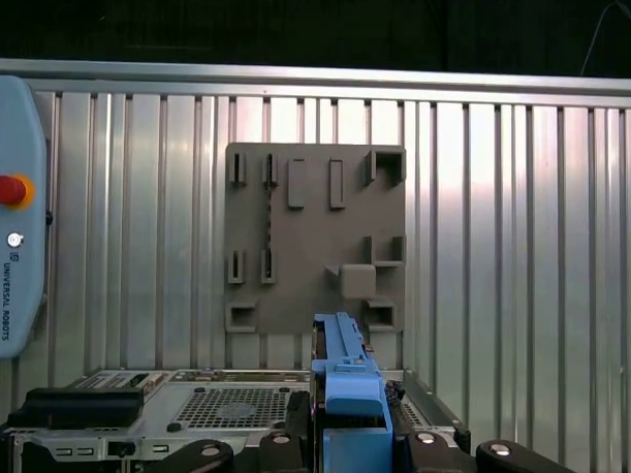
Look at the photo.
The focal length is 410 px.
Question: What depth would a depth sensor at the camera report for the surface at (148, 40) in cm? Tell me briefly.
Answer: Looks like 127.8 centimetres.

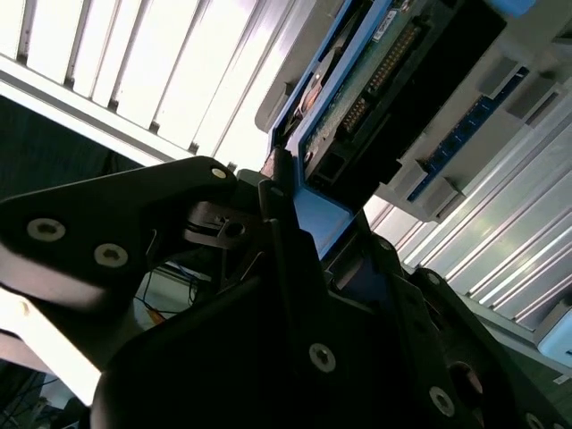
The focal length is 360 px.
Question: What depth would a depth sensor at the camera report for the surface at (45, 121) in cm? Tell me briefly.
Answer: Looks like 118.6 centimetres.

